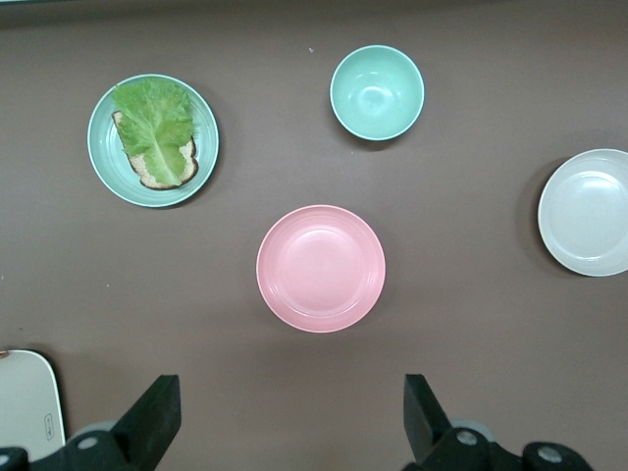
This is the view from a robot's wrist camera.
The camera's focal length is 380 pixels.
(1) What's the camera's distance to the pink plate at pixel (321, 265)?
Solution: 59.9 cm
(2) For alignment with the pink plate, is a rightward move of the end effector required? Yes or no?
Solution: yes
